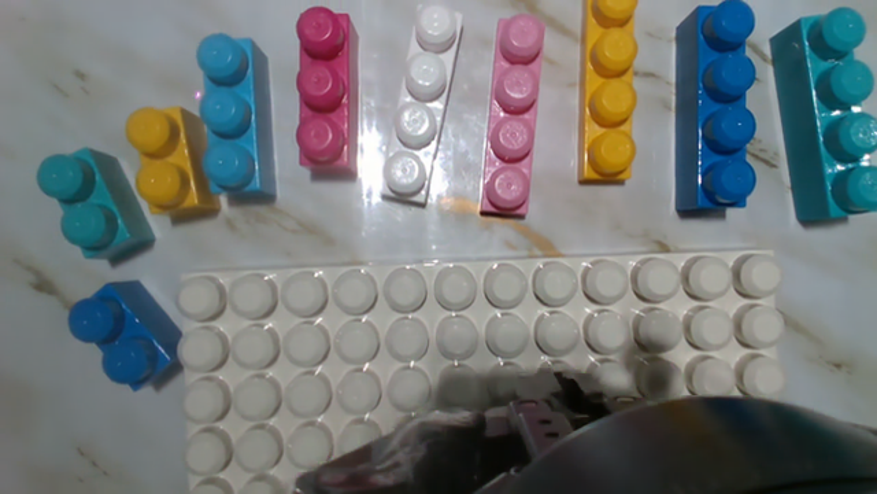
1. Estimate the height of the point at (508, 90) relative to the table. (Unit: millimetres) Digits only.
38
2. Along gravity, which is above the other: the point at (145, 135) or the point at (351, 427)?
point at (145, 135)
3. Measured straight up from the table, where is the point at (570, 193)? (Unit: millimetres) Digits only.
0
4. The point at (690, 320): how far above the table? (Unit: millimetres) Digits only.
31
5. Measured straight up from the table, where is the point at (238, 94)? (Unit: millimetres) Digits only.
48
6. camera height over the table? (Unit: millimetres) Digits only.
425
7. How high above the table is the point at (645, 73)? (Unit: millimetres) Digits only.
0
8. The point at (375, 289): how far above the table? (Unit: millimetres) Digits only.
35
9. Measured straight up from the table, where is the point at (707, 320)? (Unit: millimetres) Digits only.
35
